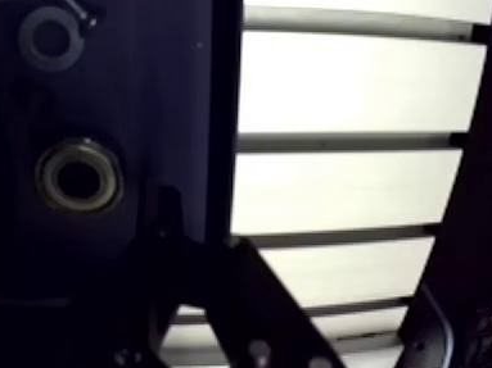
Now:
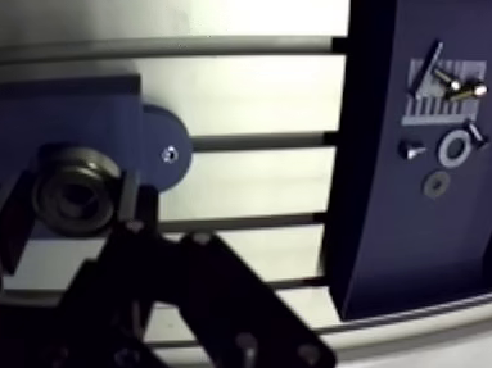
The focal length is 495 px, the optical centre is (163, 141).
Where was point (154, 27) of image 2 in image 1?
out of view
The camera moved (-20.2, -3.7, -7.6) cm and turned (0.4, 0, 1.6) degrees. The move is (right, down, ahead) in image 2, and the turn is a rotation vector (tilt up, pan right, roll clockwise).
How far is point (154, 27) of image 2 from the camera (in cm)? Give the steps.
Match in image 1: out of view, so can't triangulate
Estimated depth ≈ 21.5 cm
